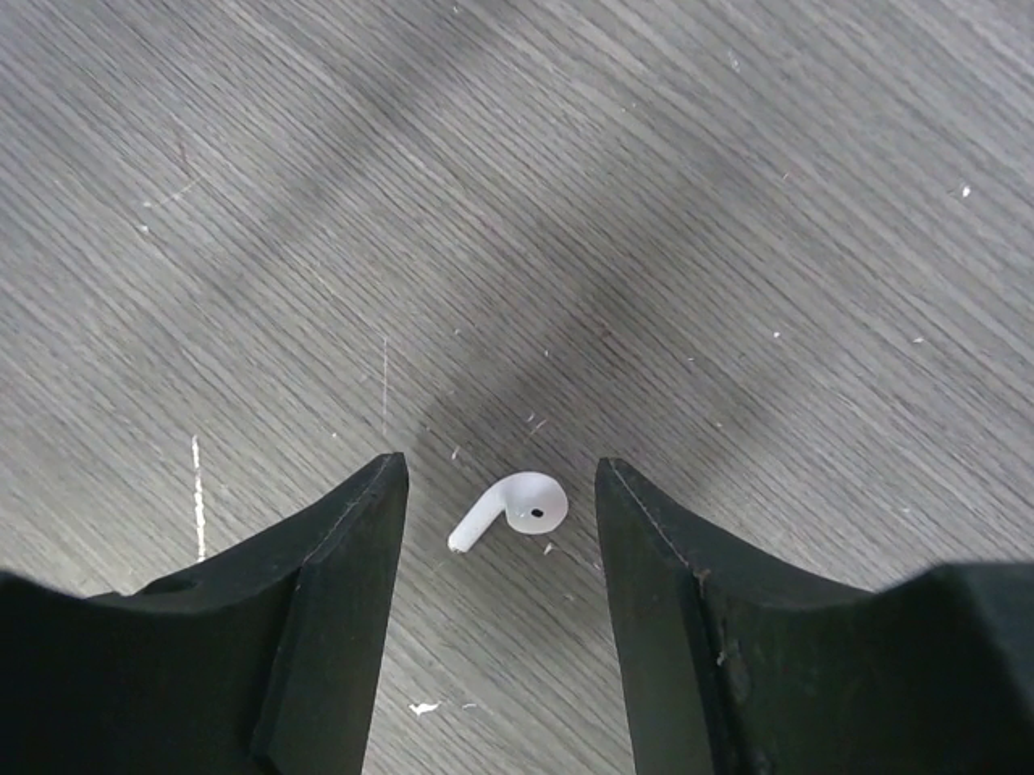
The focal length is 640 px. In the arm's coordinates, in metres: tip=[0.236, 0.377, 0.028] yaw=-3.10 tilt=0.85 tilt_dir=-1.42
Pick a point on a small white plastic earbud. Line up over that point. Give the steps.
Small white plastic earbud: pixel (533, 499)
Spot straight below the gripper: (506, 462)
Error right in the picture ≈ 0.007 m
Error up in the picture ≈ -0.009 m
Picture right, in the arm's axes = (cos(yaw), sin(yaw)) = (cos(-3.10), sin(-3.10)) = (-0.999, -0.042)
Picture up, in the arm's axes = (-sin(yaw), cos(yaw)) = (0.042, -0.999)
Move = error right × picture right + error up × picture up = 0.007 × (-0.999, -0.042) + (-0.009) × (0.042, -0.999) = (-0.007, 0.009) m
New position = tip + move = (0.236, 0.377) + (-0.007, 0.009) = (0.229, 0.386) m
Distance to move = √((-0.007)² + 0.009²) = 0.011 m
Lined up already (within 0.02 m)? 0.011 < 0.02, so yes
